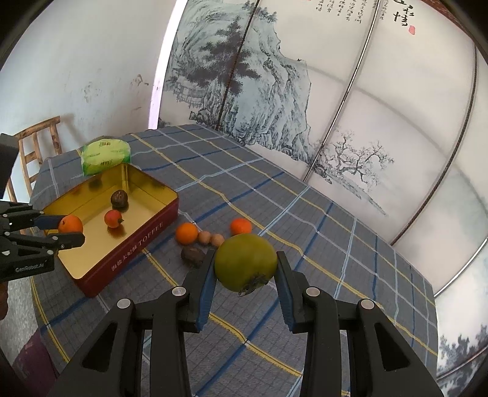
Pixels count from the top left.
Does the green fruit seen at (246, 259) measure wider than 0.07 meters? no
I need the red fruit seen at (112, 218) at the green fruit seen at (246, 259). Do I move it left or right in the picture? right
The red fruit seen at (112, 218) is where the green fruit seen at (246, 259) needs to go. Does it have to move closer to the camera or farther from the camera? farther
